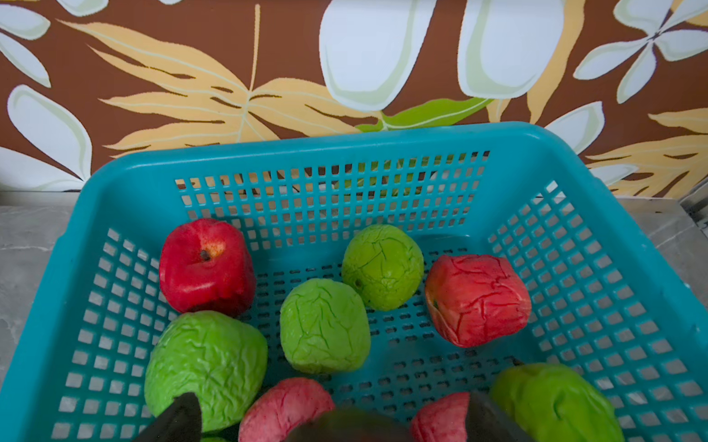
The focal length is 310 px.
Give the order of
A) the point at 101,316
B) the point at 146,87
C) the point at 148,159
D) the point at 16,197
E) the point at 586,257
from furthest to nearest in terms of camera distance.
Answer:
the point at 16,197 > the point at 146,87 > the point at 586,257 > the point at 148,159 > the point at 101,316

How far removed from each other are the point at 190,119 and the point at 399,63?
0.192 metres

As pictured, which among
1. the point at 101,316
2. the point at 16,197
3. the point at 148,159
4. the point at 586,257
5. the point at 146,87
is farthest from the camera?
the point at 16,197

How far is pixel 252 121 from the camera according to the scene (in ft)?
0.939

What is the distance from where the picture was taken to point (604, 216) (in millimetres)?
218

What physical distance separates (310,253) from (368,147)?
0.362 feet

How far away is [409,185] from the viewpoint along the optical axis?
0.266 meters

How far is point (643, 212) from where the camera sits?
38.3 cm

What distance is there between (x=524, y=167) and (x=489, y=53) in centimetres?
9.0

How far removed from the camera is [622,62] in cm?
27.4

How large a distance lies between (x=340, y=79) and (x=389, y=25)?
5.3 cm

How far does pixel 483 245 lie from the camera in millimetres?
313

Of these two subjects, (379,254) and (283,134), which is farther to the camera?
(283,134)

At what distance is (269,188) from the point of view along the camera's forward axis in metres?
0.237

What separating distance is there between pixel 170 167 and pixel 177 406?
0.170 meters

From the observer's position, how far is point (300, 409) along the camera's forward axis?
0.535ft

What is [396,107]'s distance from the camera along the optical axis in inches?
11.32

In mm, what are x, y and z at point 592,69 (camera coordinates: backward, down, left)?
(-276, -116, -196)

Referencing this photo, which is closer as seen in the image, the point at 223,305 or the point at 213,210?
the point at 223,305

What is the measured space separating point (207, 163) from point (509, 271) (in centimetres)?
23.0

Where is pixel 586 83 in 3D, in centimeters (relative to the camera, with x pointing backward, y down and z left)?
(-28.5, -10.9, -19.8)

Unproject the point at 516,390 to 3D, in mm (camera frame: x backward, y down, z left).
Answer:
(-189, 95, -97)

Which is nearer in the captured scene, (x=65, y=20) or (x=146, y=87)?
(x=65, y=20)
